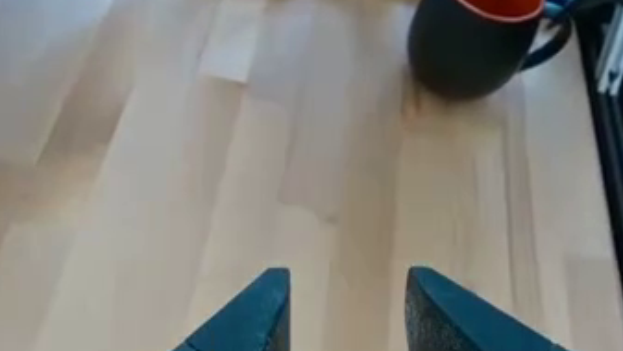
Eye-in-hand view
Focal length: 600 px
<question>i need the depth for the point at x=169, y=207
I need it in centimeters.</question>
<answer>~45.0 centimeters.</answer>
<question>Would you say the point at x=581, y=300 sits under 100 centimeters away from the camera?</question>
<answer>Yes.</answer>
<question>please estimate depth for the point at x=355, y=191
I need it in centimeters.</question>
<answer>~49.0 centimeters.</answer>
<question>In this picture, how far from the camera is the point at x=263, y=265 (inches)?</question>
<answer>~17.2 inches.</answer>
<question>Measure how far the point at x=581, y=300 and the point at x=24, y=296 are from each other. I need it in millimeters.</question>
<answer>~411 millimeters.</answer>
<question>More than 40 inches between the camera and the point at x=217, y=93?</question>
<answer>No.</answer>
